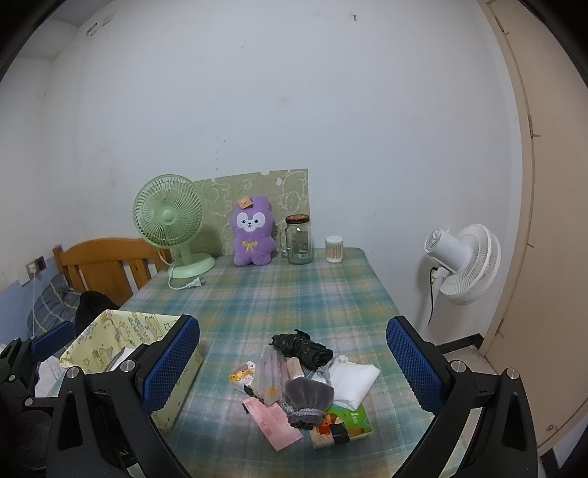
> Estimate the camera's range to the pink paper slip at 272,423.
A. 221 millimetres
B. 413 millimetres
A
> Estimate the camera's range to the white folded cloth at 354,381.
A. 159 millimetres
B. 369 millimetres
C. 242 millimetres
C
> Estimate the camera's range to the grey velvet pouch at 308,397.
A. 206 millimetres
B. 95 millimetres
A
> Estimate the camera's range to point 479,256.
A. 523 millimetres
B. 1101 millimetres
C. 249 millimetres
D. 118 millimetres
A
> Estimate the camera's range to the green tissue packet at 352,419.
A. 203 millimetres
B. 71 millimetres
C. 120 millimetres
A
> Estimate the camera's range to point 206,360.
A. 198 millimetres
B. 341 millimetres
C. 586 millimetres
B
